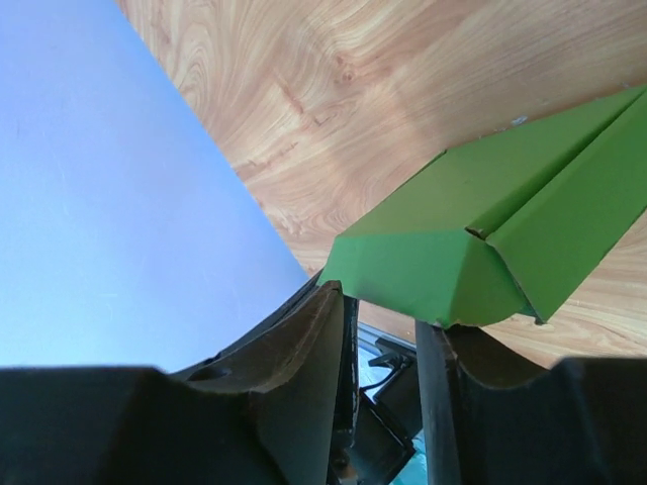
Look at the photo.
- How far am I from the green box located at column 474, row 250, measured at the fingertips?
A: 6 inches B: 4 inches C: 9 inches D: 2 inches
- D
